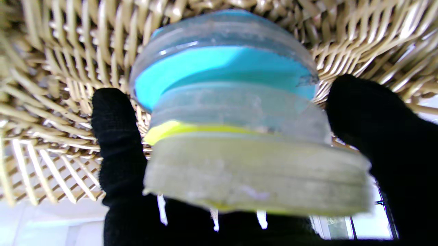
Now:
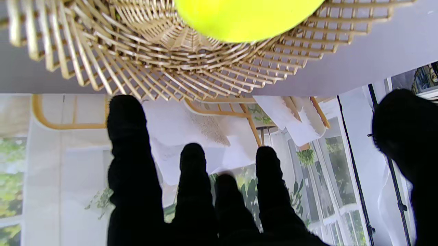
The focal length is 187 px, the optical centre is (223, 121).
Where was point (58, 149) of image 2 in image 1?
[19, 220]
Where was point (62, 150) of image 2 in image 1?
[23, 222]
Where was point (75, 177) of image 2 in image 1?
out of view
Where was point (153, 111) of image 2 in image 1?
hidden
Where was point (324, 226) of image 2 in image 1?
out of view
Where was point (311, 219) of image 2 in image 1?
out of view
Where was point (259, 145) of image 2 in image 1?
hidden
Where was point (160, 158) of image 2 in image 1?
hidden
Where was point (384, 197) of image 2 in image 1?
out of view
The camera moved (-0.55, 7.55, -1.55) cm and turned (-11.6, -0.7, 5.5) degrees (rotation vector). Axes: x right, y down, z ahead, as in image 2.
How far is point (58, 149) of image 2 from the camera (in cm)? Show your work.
In image 1: (19, 220)
Lens distortion: too large to triangulate
Estimated depth ≈ 33.8 cm
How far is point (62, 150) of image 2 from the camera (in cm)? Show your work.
In image 1: (23, 222)
Lens distortion: too large to triangulate
Estimated depth ≈ 34.1 cm
